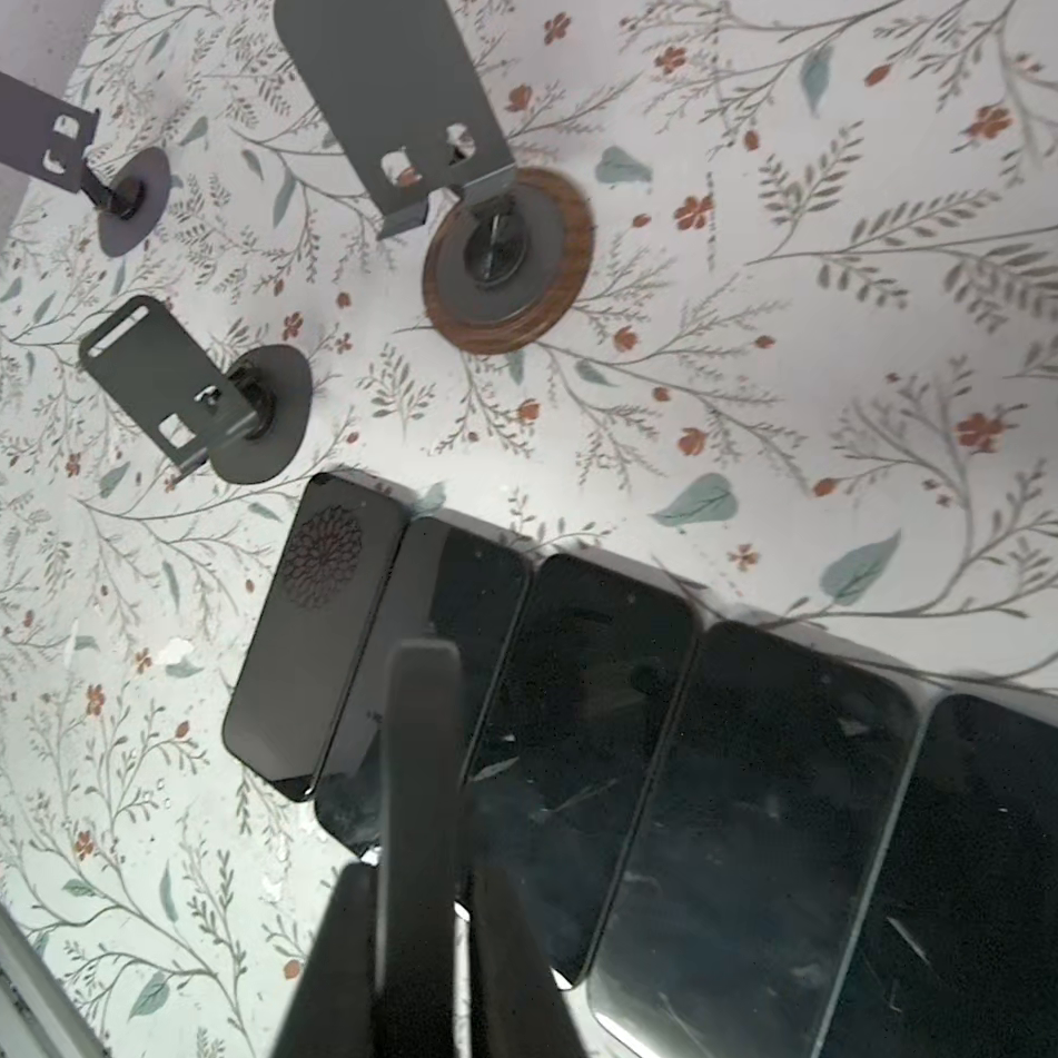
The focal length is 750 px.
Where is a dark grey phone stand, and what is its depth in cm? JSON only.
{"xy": [218, 419], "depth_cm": 39.7}
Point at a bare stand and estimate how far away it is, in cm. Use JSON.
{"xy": [366, 25], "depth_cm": 28.4}
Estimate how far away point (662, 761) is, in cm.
27.9
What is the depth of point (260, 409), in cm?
44.0
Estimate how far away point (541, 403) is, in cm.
35.3
